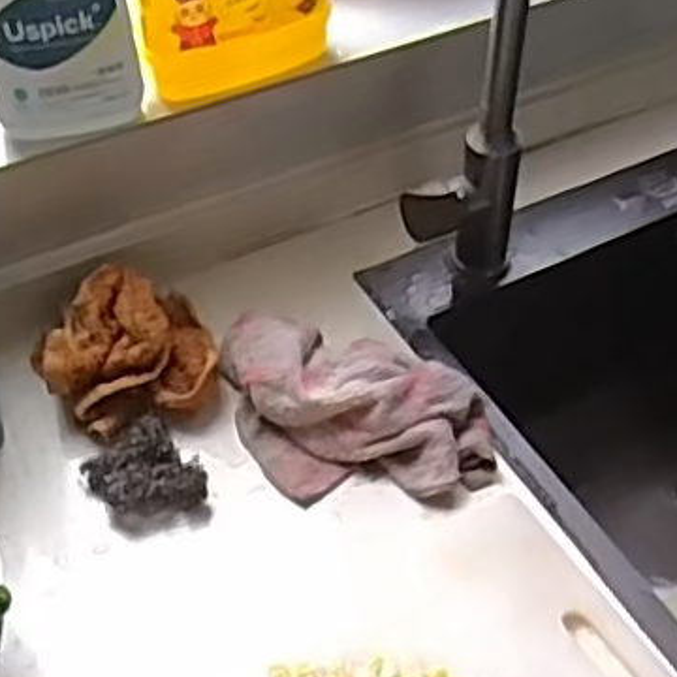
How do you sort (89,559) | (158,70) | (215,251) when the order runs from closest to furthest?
(89,559) → (158,70) → (215,251)

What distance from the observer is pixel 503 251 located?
0.905 m

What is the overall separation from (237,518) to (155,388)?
0.110 meters

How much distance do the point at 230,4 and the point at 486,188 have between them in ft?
0.797

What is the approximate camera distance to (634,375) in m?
1.380

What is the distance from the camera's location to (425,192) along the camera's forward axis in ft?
2.779

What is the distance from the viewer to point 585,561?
716 millimetres

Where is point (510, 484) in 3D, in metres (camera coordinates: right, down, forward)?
(0.119, 0.100, 0.751)

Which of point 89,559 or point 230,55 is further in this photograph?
point 230,55

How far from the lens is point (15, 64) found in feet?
2.407

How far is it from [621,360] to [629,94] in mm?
396

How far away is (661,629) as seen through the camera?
2.263 ft

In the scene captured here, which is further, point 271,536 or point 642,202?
point 642,202

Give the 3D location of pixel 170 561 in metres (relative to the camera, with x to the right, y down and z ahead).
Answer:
(-0.113, 0.149, 0.738)

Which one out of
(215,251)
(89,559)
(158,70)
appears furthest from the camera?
(215,251)

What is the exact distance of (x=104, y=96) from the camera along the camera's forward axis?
775mm

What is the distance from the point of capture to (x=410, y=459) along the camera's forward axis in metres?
0.759

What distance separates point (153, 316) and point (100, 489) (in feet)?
0.413

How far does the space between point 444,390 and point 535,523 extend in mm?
110

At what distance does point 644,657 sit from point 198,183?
515 mm

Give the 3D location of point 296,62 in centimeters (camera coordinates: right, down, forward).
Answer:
(-3.4, -21.9, 84.3)

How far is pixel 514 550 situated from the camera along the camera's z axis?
73.0 cm

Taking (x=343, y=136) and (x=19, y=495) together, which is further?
(x=343, y=136)
